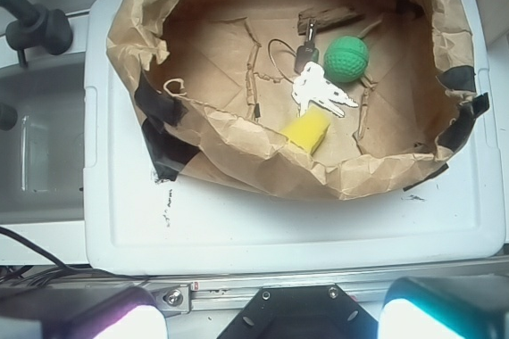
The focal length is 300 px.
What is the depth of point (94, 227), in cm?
29.0
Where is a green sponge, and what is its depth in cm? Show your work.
Pixel: (345, 59)
Endpoints: (324, 58), (368, 62)
Span in the image = sqrt((368 - 324)**2 + (62 - 58)**2) = 44 px
Physical span ~ 4.0 cm
Distance = focal length * physical span / span in the image = 300 * 4.0 / 44 = 27.3 cm
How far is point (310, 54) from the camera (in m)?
0.286
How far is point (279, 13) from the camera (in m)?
0.289
